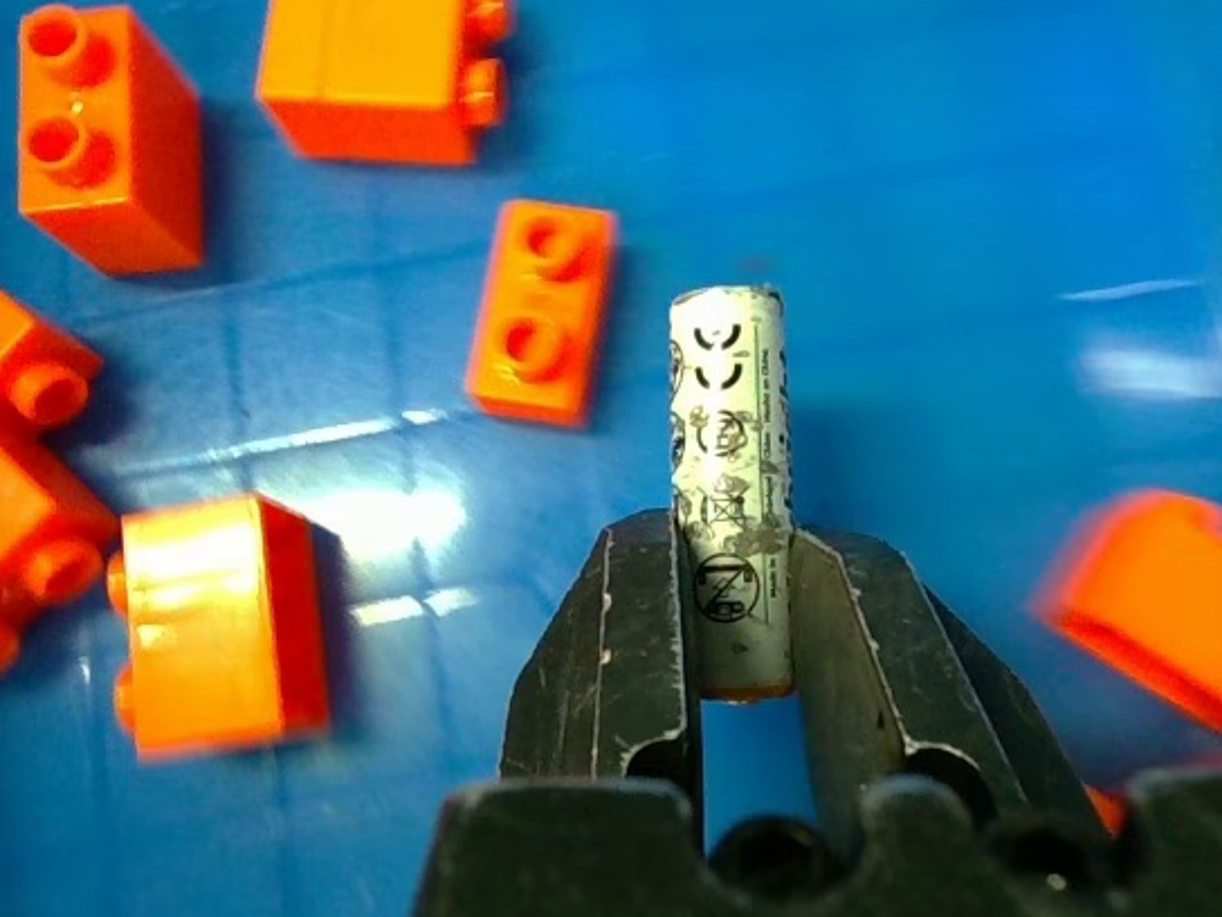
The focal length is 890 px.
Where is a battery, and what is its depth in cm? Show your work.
Pixel: (728, 329)
Endpoints: (725, 286), (738, 699)
Size in the image = √((738 - 725)² + (699 - 286)²) = 413 px
Physical size ≈ 5.1 cm
Distance = focal length × physical size / size in the image = 890 × 5.1 / 413 = 11.0 cm
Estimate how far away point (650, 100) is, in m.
0.139
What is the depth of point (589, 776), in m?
0.062
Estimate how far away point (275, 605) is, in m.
0.111
